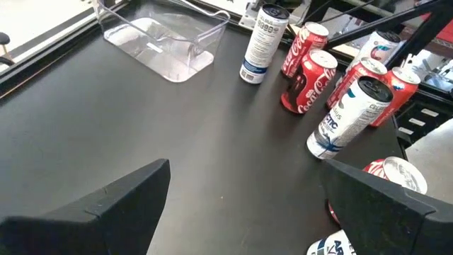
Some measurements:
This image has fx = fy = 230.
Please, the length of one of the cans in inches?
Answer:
It's 6.4 in long.
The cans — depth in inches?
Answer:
Estimated at 13.6 in.
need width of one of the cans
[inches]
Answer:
That'd be about 2.2 in.
